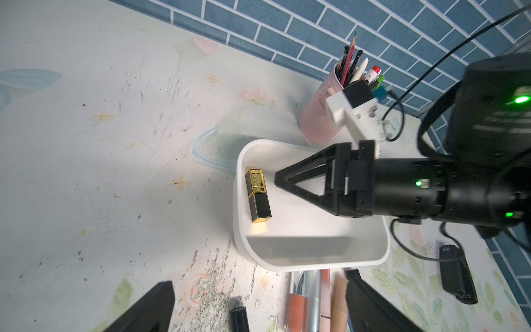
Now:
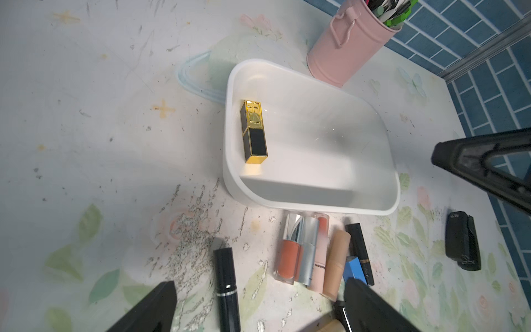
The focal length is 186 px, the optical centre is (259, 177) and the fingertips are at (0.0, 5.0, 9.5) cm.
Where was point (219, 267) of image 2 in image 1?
[235, 328]
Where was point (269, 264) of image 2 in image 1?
[279, 318]
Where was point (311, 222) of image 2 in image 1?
[314, 273]
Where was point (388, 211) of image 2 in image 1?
[382, 259]
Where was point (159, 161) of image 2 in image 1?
[179, 231]
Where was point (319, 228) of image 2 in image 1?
[321, 279]
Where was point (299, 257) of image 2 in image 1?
[306, 310]
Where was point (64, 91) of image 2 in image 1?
[101, 179]
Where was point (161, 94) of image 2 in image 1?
[178, 170]
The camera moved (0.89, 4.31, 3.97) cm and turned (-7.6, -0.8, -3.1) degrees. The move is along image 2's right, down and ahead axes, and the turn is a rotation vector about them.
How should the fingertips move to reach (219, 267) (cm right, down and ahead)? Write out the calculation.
Same point in image 1: (235, 328)
Lens distortion: small, but non-square pixels can throw off triangulation
Depth by eye ≈ 18.6 cm
Right of the camera ≈ -4.0 cm
Down from the camera ≈ 8.4 cm
From the fingertips = (right, down, depth) − fingertips = (-4.0, 8.4, 18.6) − (0.0, 5.0, 9.5) = (-4.0, 3.4, 9.1) cm
If I closed now, would that point be between the fingertips? no
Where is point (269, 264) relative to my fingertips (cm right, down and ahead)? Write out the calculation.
Same point in image 1: (279, 318)
Lens distortion: small, but non-square pixels can throw off triangulation
Depth by eye ≈ 22.2 cm
Right of the camera ≈ 1.2 cm
Down from the camera ≈ 9.7 cm
From the fingertips = (right, down, depth) − fingertips = (1.2, 9.7, 22.2) − (0.0, 5.0, 9.5) = (1.2, 4.7, 12.7) cm
If I closed now, would that point be between the fingertips? no
